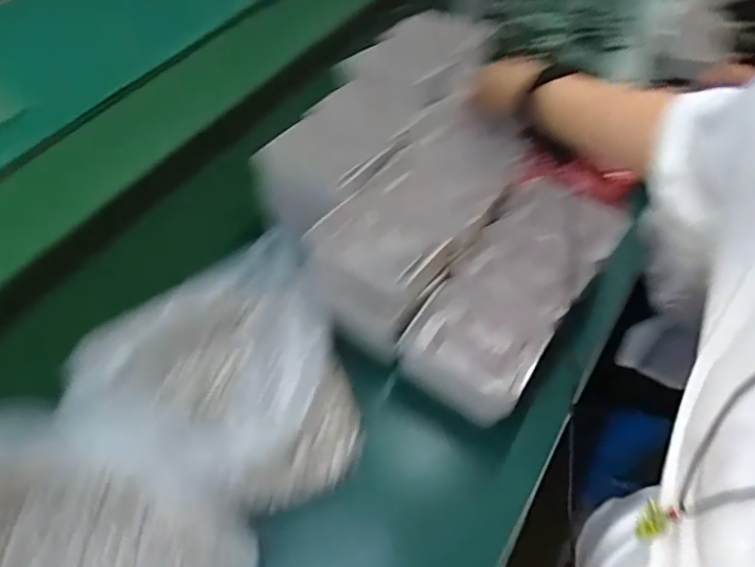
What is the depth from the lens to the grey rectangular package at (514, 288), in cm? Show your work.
Edges: (572, 193), (439, 401)
Physical size across the view ≈ 27.8 cm
Size in pixels = √((572 − 439)² + (401 − 193)²) = 247 px
Focal length ≈ 540 px
Depth = focal length × physical size ÷ size in pixels = 540 × 27.8 ÷ 247 = 60.8 cm
